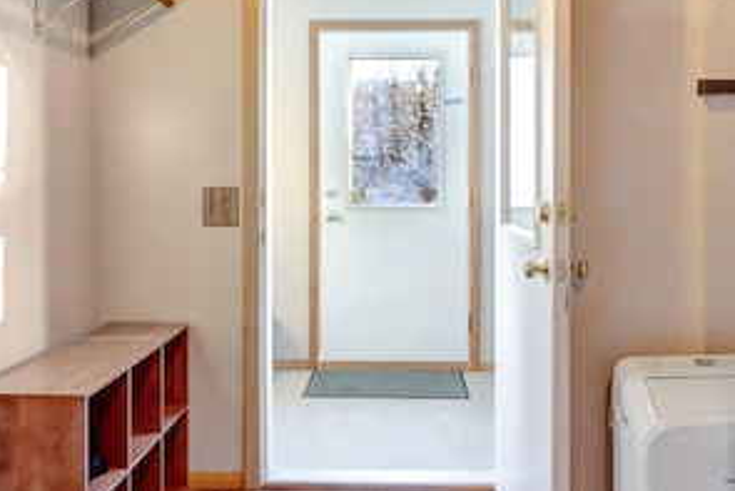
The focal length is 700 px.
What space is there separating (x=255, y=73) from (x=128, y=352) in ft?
3.43

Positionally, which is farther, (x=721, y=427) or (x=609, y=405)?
(x=609, y=405)

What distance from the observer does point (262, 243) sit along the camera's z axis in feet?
8.47

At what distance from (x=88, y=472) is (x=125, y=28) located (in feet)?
4.97

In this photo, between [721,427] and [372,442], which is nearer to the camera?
[721,427]

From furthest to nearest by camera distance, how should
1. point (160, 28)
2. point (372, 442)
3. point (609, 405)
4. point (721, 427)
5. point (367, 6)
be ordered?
point (367, 6), point (372, 442), point (160, 28), point (609, 405), point (721, 427)

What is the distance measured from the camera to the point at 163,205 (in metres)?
2.58

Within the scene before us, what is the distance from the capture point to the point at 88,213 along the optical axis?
2.56m

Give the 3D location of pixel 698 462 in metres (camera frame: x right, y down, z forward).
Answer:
(0.73, 0.47, 1.58)

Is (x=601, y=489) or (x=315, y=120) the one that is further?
(x=315, y=120)

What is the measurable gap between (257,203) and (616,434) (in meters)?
1.43

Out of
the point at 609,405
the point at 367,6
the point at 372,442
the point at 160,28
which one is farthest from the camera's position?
the point at 367,6

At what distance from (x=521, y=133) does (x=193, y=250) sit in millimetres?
1259

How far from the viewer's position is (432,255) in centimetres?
429

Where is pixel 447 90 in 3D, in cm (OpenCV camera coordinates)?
(49, -95, 420)

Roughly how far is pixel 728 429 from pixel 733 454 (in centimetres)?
5

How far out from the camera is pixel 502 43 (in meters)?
2.29

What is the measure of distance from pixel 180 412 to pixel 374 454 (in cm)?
90

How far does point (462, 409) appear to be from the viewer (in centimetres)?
360

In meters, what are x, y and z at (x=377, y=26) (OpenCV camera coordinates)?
(0.06, -1.33, 4.13)

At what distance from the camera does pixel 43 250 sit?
2251 mm

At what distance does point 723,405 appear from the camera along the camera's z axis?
1605 mm

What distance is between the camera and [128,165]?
2578mm
